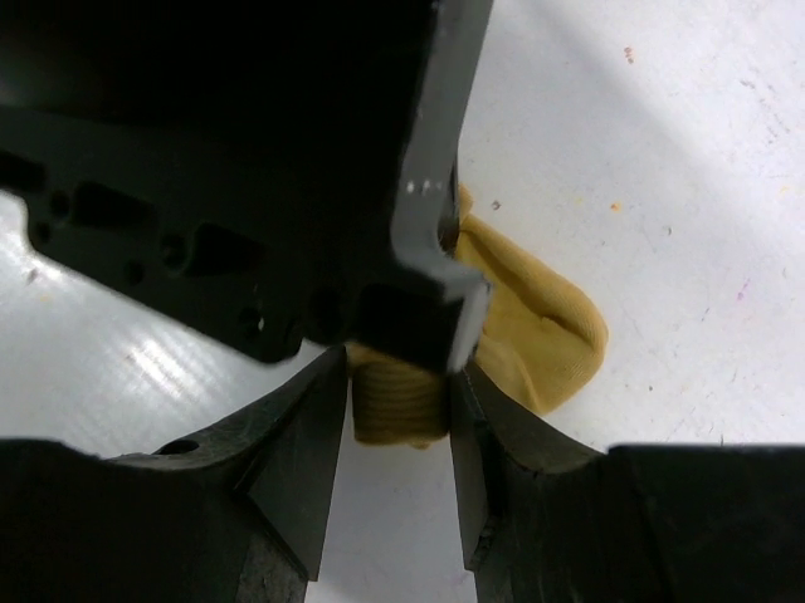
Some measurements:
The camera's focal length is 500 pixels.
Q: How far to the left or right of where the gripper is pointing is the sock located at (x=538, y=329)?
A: right: 1.7 inches
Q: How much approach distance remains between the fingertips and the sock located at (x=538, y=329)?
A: 0.4 inches
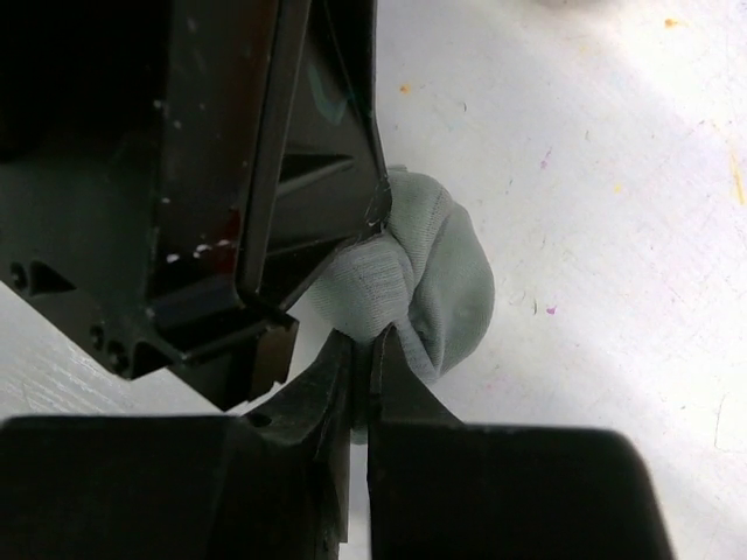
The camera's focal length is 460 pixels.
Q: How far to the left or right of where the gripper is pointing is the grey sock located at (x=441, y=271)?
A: right: 0.9 inches
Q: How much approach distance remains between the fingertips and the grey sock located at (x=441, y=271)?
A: 0.6 inches
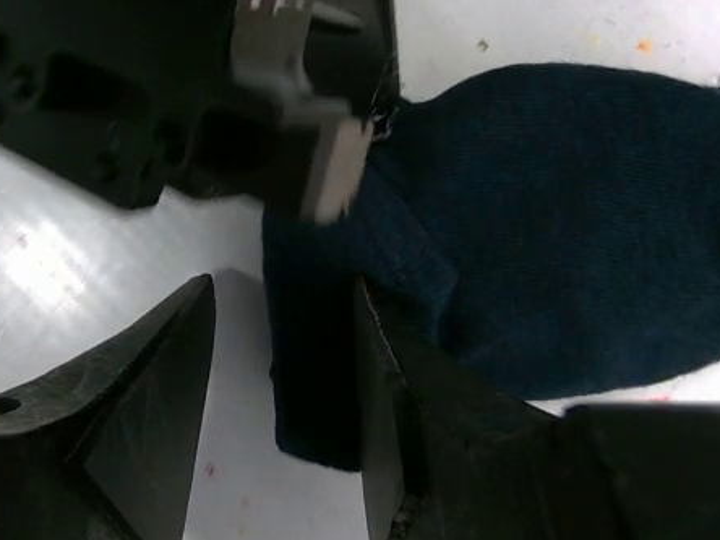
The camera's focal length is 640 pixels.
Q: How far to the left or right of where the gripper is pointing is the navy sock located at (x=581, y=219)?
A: right: 2.8 inches
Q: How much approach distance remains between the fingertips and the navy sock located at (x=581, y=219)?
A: 0.6 inches
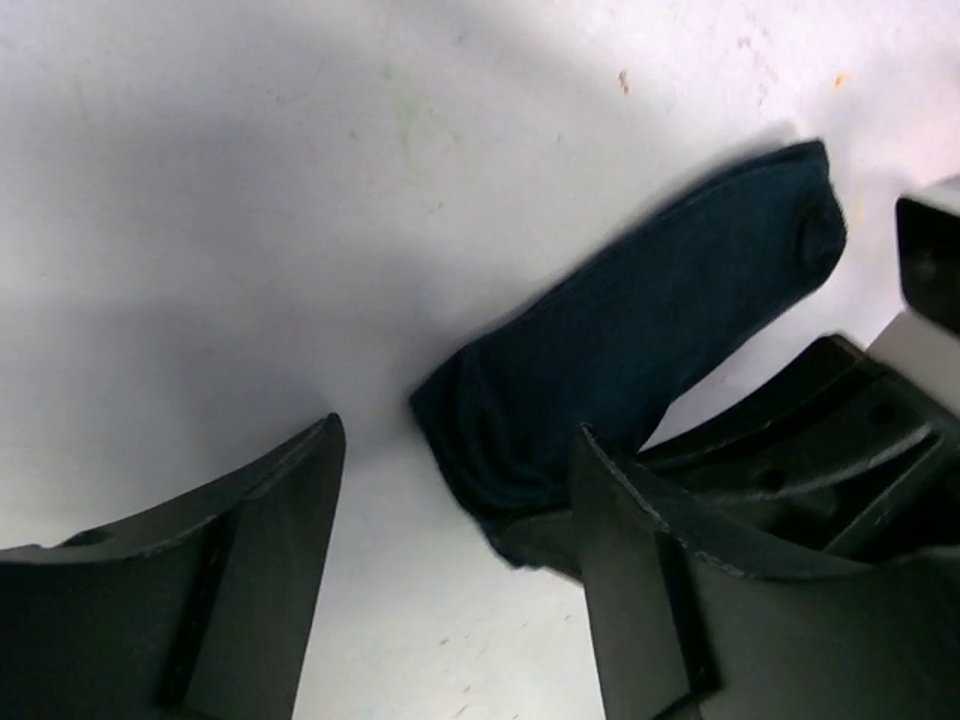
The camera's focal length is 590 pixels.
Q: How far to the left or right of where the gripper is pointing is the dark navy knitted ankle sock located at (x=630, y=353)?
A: right: 2.1 inches
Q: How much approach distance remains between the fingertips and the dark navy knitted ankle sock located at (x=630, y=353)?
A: 1.6 inches
